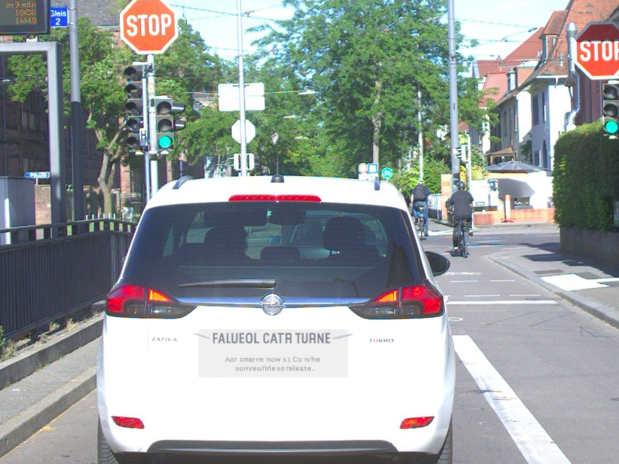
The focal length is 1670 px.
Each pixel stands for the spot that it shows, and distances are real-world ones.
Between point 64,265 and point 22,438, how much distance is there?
16.7ft

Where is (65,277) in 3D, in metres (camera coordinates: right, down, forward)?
(-2.19, 0.40, 15.04)

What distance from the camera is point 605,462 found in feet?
31.9

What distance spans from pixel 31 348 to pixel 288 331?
6.32 m

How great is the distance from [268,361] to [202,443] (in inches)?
19.8

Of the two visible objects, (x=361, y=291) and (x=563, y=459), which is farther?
(x=563, y=459)

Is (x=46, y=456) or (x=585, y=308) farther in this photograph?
(x=585, y=308)

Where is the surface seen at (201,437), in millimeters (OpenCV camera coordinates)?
(-490, 932, 7628)

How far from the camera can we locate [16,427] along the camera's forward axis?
33.9 ft

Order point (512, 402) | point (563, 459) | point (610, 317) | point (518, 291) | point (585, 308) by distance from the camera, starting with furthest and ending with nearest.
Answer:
1. point (518, 291)
2. point (585, 308)
3. point (610, 317)
4. point (512, 402)
5. point (563, 459)

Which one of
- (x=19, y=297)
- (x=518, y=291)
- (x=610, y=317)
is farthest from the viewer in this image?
(x=518, y=291)

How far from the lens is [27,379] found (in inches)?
491

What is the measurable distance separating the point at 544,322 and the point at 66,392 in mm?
8835

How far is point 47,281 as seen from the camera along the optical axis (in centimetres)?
1427

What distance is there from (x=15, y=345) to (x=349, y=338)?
5.65m

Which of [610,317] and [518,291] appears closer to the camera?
[610,317]

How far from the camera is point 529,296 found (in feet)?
78.3

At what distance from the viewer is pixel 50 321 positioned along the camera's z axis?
14214 mm

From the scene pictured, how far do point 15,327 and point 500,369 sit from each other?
4.30 m

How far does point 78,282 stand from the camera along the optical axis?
15717 millimetres

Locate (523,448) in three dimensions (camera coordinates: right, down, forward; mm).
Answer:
(1312, 1317, 10175)

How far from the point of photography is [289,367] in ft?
25.9

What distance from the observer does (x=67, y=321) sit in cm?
1533
